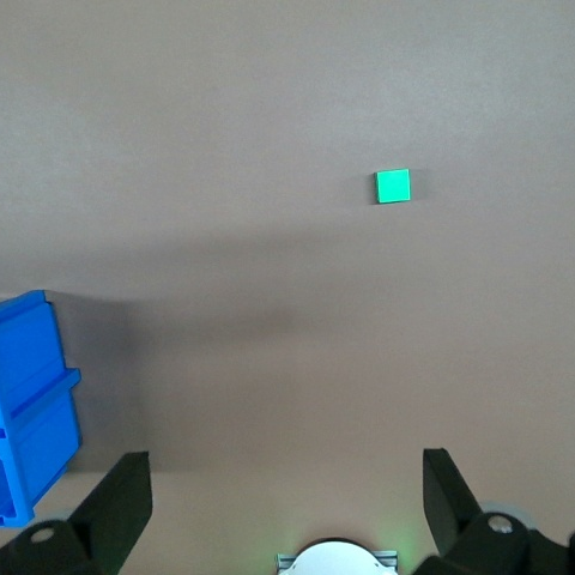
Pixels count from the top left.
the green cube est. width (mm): 36
